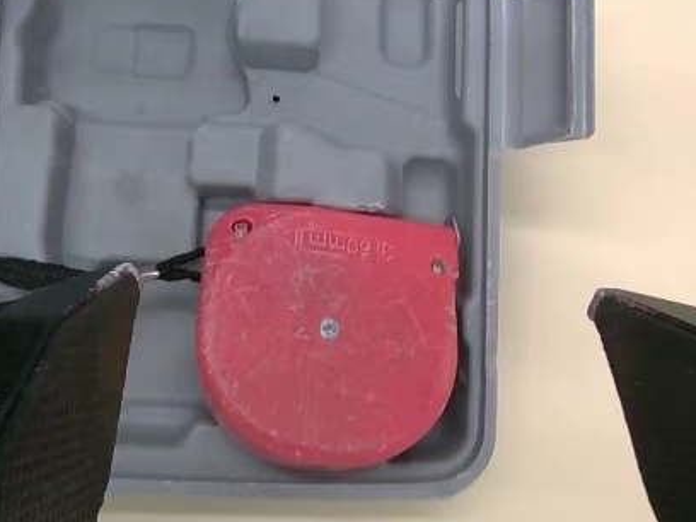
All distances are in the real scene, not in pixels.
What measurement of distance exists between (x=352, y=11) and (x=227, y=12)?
31 mm

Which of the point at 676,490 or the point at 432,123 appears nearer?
the point at 676,490

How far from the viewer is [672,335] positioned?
0.080m

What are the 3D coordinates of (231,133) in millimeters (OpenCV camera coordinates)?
(-28, -30, 158)

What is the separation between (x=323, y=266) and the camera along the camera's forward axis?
149 millimetres

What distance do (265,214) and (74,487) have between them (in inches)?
3.39

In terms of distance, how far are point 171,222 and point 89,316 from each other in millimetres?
82

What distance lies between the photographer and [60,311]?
0.236 feet

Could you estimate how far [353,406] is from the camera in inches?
5.65

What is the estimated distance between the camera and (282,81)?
0.163 meters

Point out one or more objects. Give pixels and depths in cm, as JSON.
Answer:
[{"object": "red tape measure", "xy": [336, 359], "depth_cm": 14.5}]

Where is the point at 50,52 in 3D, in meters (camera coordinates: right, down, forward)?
(-0.072, -0.050, 0.157)

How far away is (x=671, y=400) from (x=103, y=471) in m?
0.070

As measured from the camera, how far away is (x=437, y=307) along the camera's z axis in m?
0.153

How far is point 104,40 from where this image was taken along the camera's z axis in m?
0.159

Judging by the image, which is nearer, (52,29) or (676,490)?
(676,490)

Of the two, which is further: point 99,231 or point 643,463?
point 99,231

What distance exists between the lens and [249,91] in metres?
0.162
